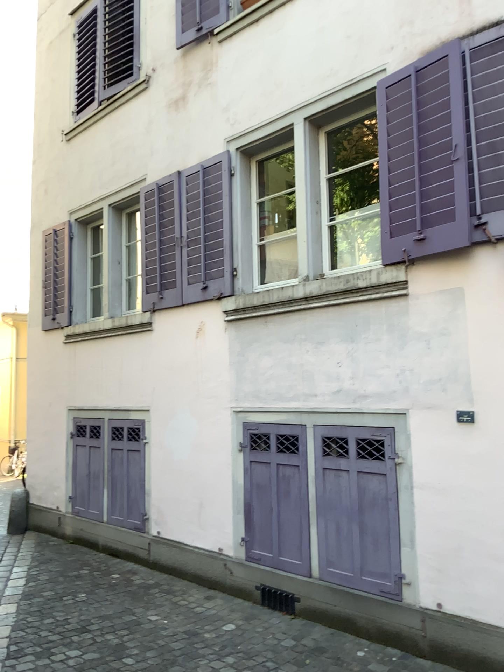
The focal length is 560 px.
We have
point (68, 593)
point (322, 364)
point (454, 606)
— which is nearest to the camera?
point (454, 606)

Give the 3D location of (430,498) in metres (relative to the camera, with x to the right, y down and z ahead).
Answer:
(1.16, 1.08, 3.64)

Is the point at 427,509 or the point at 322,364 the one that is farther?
the point at 322,364

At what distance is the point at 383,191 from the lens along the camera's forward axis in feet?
12.9

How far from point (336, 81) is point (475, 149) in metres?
1.35

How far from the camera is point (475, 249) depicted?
11.5ft

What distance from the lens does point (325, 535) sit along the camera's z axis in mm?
4207

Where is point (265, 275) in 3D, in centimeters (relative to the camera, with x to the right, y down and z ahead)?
(10, -50, 480)

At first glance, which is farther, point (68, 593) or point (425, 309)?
point (68, 593)

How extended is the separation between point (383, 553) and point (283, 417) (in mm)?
1258

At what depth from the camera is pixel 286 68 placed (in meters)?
4.72

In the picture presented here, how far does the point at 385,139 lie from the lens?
12.9 ft

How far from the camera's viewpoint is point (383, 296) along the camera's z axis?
13.1 ft

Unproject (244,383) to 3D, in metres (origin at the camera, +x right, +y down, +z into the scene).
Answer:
(-0.08, 0.43, 4.84)

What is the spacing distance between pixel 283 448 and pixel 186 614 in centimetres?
146

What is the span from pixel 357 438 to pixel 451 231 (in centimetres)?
159

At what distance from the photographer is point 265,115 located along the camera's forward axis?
15.9 ft

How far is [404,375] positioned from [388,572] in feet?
4.45

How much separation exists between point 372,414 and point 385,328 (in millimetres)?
623

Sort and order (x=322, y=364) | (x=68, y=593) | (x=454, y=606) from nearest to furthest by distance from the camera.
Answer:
(x=454, y=606), (x=322, y=364), (x=68, y=593)

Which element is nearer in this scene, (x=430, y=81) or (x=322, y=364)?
(x=430, y=81)

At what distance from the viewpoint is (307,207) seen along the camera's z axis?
14.7 ft

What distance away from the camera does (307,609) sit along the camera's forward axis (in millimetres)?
4230
